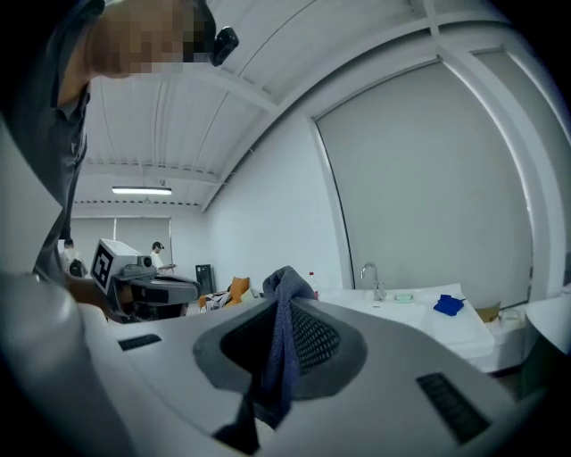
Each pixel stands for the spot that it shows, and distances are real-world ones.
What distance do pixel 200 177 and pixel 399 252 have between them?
3046mm

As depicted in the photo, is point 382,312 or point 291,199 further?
point 291,199

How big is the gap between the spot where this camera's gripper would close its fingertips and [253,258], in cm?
177.4

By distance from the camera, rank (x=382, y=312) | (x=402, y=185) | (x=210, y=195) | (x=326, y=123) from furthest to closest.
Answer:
(x=210, y=195) > (x=326, y=123) > (x=402, y=185) > (x=382, y=312)

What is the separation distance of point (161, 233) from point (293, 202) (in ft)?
13.013

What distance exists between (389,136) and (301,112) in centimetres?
93.4

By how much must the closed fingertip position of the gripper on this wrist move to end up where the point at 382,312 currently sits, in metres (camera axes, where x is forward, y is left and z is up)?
(0.461, -0.525, -0.388)

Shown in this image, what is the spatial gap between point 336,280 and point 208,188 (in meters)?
3.320

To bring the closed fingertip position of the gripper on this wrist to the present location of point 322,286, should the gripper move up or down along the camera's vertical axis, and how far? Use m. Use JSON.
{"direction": "down", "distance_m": 0.405}

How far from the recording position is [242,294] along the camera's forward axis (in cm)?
166.2

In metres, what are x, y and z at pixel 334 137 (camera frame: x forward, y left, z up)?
(1.113, -0.467, 0.916)

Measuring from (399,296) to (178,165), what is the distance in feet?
10.607

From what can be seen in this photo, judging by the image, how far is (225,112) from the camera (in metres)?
1.216

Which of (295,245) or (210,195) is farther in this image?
(210,195)

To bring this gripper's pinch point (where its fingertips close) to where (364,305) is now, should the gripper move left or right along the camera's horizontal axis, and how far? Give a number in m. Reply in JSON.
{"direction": "right", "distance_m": 0.484}

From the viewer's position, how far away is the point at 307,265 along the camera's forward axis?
1.168 meters

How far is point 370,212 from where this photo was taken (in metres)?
0.938

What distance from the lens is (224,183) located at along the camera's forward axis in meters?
2.518

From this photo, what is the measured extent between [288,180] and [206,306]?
1.922m

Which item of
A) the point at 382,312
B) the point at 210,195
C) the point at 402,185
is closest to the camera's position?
the point at 382,312

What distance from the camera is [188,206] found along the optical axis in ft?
11.484

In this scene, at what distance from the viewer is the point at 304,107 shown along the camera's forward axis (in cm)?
113.7

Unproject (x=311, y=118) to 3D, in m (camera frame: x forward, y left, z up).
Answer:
(1.215, -0.283, 1.244)

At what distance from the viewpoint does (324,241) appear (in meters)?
1.050

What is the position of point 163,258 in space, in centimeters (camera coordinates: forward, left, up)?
(290.3, 335.4, -74.8)

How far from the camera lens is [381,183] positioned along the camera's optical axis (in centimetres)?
86.4

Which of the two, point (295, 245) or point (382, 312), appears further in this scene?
point (295, 245)
